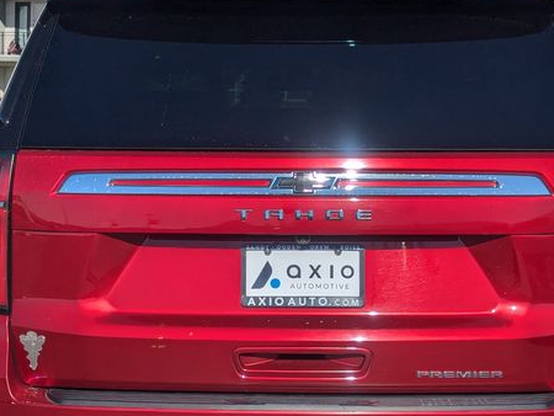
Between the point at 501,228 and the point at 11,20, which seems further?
the point at 11,20

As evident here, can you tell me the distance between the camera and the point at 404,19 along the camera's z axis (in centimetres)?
469

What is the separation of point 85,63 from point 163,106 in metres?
0.29

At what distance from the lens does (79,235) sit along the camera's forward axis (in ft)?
14.5

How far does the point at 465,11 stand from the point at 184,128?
934 mm

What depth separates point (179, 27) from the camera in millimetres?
4710

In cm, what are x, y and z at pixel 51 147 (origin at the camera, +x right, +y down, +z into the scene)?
(-65, -17, 450)

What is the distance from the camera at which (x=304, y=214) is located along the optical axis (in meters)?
4.36

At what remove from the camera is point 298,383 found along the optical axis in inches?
171

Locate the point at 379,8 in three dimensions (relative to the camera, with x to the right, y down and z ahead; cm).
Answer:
(31, -60, 469)

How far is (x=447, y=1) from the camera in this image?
4690 mm

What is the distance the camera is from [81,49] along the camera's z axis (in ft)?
15.3

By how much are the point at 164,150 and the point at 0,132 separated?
0.52 meters

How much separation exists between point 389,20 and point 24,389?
5.01 ft

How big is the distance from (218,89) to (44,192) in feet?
1.93

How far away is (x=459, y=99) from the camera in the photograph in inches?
179

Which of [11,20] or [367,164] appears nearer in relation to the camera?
[367,164]

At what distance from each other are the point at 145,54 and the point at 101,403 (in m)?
1.04

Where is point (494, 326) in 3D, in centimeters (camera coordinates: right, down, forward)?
(61, 33, 437)

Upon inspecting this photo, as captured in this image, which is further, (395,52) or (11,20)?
(11,20)

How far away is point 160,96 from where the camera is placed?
15.0 ft
